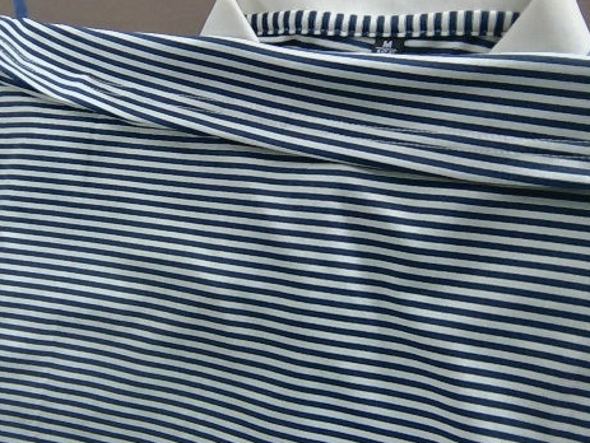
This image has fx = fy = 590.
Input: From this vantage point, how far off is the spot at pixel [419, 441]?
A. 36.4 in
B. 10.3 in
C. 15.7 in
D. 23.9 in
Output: B
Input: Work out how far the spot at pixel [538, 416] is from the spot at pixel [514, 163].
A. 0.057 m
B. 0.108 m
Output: B
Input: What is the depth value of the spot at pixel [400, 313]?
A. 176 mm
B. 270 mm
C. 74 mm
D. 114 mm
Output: B
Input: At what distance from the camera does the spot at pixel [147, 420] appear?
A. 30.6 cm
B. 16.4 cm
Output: A
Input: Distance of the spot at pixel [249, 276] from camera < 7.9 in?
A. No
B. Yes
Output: A
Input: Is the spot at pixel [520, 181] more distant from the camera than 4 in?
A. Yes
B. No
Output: A
